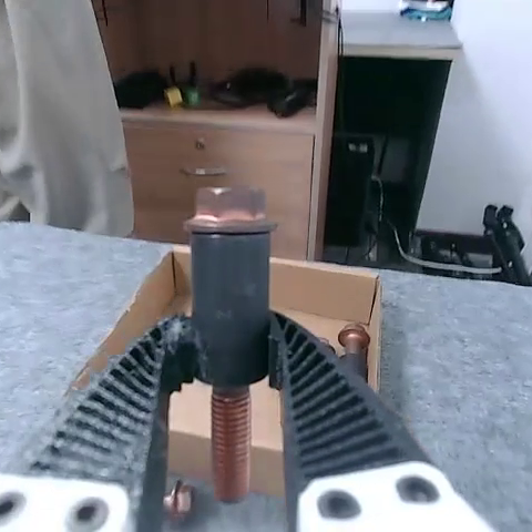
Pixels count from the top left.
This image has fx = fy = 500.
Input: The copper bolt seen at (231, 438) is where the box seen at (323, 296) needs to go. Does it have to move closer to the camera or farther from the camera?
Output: Closer.
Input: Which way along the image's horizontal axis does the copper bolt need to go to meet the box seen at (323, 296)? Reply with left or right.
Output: Right.
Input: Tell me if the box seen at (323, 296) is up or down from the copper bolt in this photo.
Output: Up.
